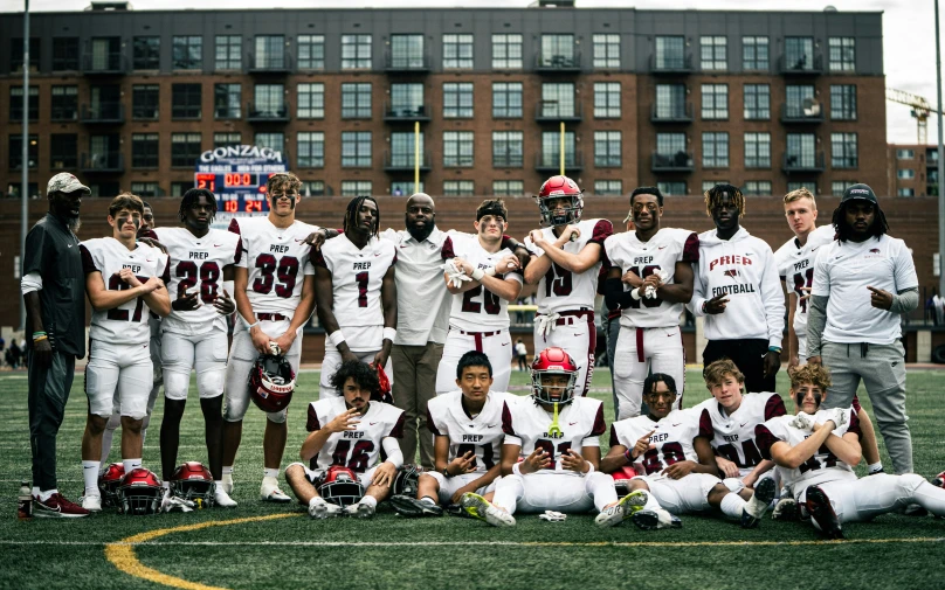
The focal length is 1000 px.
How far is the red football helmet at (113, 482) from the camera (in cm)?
763.3
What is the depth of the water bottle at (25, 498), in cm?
699.2
